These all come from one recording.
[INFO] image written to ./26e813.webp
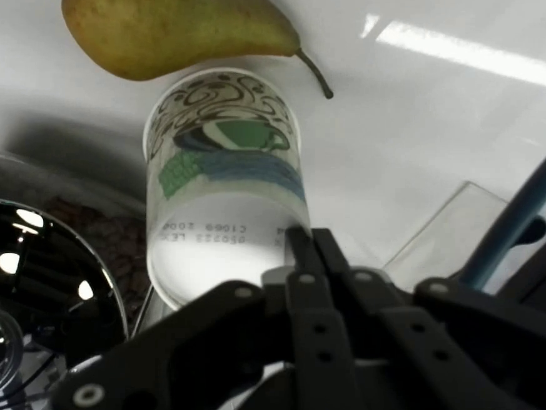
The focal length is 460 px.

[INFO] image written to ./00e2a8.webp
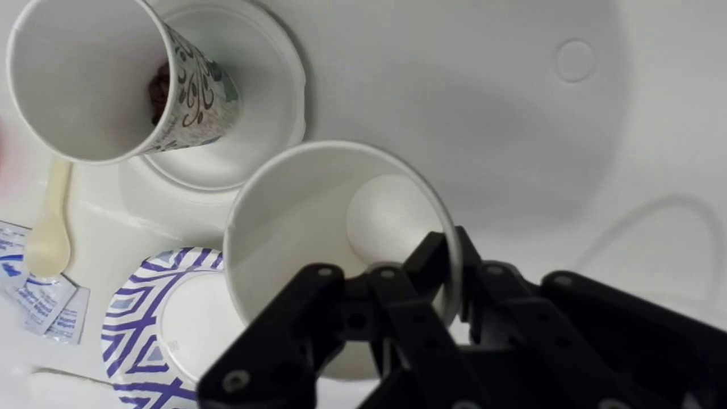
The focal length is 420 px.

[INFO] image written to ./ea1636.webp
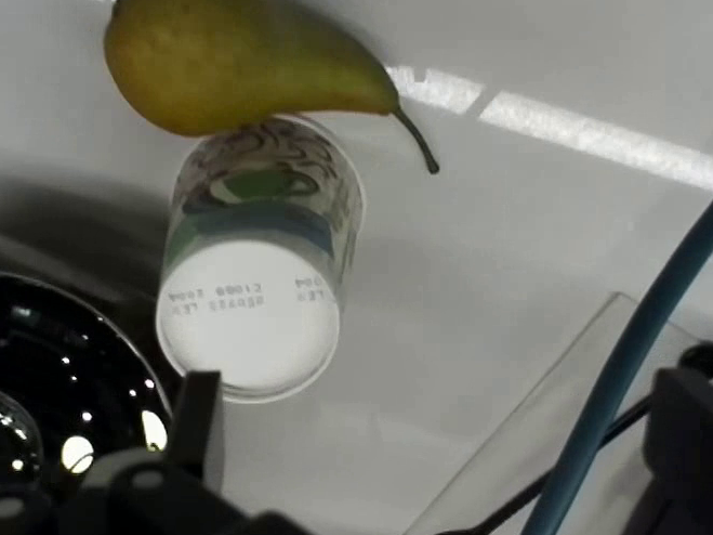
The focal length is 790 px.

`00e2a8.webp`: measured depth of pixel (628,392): 2.9 in
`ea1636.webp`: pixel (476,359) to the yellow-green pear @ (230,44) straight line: 8.0 in
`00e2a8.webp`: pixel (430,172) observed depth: 12.1 in
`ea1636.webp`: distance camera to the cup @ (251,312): 9.8 in
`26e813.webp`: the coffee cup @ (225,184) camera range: 6.4 in
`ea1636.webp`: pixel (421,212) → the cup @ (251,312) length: 5.6 in
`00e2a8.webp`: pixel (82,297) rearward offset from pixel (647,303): 9.4 in
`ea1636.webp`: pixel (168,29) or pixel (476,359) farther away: pixel (476,359)
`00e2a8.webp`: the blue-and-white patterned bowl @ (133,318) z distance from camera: 12.8 in
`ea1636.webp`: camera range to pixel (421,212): 14.6 in
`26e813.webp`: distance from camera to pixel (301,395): 3.0 in
